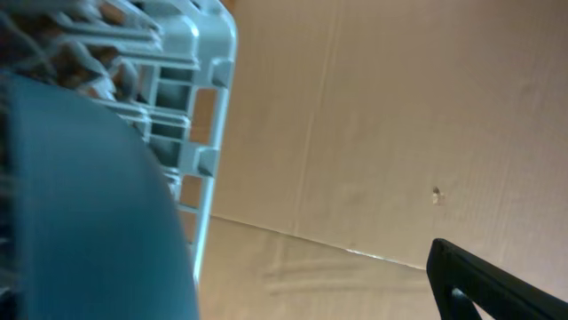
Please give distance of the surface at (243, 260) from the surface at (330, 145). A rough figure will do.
25 centimetres
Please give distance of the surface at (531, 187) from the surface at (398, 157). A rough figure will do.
17 centimetres
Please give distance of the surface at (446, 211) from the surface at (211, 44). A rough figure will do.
38 centimetres
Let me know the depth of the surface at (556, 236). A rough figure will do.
37 centimetres
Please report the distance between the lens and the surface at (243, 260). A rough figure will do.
50 centimetres
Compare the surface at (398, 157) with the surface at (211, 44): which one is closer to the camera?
the surface at (211, 44)
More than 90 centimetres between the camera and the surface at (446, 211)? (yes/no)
no
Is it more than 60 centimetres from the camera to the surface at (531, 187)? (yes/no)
no
